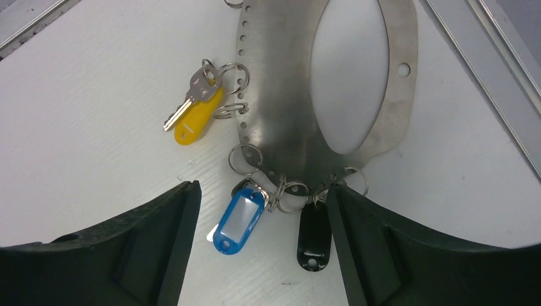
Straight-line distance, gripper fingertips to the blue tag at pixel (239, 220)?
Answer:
5.2 centimetres
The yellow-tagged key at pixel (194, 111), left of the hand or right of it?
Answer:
left
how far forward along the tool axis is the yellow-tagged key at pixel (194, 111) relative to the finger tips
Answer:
5.6 centimetres
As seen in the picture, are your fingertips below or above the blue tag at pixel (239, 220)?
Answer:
above
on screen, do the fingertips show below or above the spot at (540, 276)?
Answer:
above
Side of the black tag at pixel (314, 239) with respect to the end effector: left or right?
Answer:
right
